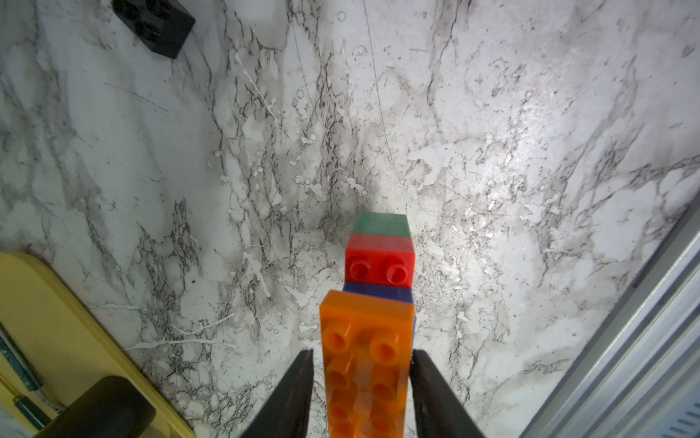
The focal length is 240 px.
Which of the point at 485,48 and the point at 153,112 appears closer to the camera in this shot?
the point at 485,48

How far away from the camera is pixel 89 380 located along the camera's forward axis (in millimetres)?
273

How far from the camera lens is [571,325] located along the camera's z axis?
214 mm

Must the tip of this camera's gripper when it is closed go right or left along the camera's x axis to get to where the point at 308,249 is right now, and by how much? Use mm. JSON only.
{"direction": "left", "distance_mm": 42}

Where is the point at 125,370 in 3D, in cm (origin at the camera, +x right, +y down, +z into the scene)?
(-25.1, 14.8, 26.3)

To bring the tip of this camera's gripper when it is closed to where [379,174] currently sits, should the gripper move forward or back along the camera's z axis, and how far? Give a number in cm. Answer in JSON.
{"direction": "forward", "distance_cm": 9.0}

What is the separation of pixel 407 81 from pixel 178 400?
0.390 metres

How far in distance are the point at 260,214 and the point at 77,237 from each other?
0.573 ft

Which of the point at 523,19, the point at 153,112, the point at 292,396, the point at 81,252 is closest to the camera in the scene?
the point at 292,396

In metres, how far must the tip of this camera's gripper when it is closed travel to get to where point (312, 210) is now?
0.124

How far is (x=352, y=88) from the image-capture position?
0.553 ft

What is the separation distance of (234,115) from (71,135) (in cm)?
13.6

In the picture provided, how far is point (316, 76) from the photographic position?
168mm

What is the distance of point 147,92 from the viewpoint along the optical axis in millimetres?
178

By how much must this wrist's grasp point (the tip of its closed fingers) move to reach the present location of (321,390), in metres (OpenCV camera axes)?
(-0.039, 0.116, 0.165)

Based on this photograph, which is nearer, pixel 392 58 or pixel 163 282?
pixel 392 58

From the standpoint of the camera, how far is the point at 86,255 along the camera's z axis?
0.742 feet

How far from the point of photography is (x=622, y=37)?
0.150 meters

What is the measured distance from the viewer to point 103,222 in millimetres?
214

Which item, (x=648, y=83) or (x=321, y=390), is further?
(x=321, y=390)

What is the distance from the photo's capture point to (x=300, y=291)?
8.80 inches

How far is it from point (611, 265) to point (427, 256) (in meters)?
0.145

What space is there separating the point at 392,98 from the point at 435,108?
3.0 cm

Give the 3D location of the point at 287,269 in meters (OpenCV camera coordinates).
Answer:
(-0.062, 0.038, 0.217)

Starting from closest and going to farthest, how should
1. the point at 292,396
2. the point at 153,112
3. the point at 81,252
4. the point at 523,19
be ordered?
the point at 292,396 → the point at 523,19 → the point at 153,112 → the point at 81,252

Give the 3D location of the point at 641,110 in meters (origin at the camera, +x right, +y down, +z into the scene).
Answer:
(0.187, -0.070, 0.161)

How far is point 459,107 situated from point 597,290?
0.184 meters
